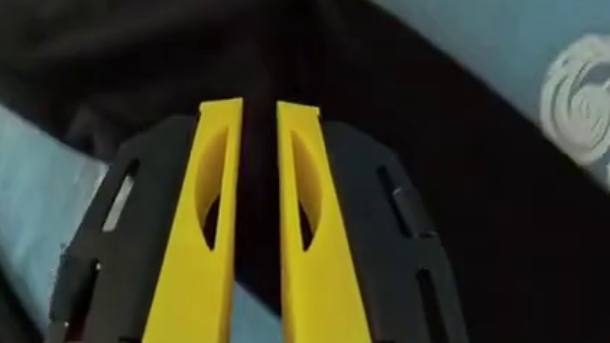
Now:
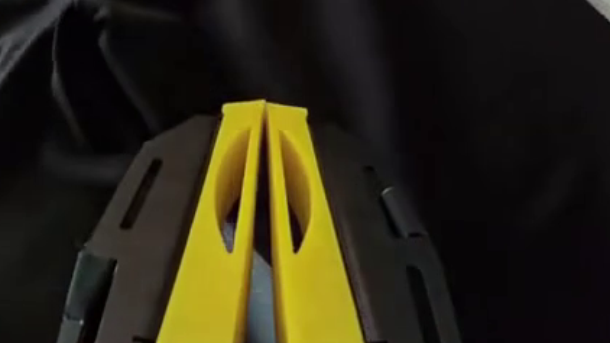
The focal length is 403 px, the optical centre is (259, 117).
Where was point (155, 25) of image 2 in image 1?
out of view
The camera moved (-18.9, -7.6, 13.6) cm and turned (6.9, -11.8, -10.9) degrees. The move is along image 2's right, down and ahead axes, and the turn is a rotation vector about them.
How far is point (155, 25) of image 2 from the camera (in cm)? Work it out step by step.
Same point in image 1: out of view, so can't triangulate
Depth ≈ 27.3 cm
